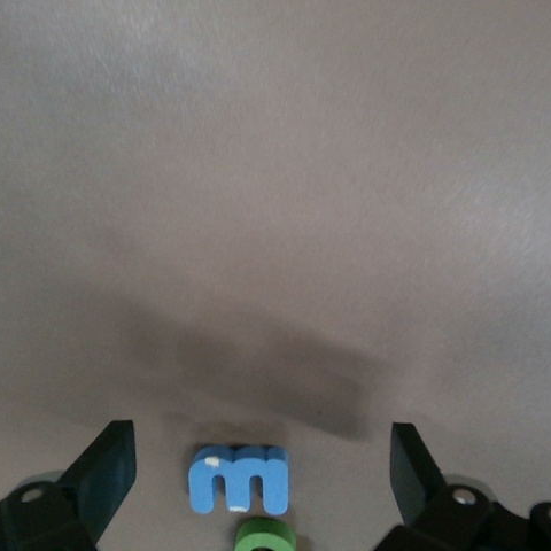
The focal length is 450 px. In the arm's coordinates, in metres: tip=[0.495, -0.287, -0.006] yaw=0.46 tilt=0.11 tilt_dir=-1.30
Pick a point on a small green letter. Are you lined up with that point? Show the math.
Small green letter: at (272, 534)
Spot straight below the gripper: (262, 448)
Error right in the picture: about 0.003 m
Error up in the picture: about -0.034 m
Picture right, in the arm's axes = (cos(yaw), sin(yaw)) = (cos(0.46), sin(0.46)) = (0.896, 0.444)
Picture up, in the arm's axes = (-sin(yaw), cos(yaw)) = (-0.444, 0.896)
Move = error right * picture right + error up * picture up = 0.003 * (0.896, 0.444) + (-0.034) * (-0.444, 0.896) = (0.018, -0.029) m
Target = tip + move = (0.495, -0.287) + (0.018, -0.029) = (0.513, -0.316) m
Distance to move = sqrt(0.018^2 + (-0.029)^2) = 0.034 m
Lined up (within 0.02 m)? 0.034 >= 0.02, so no
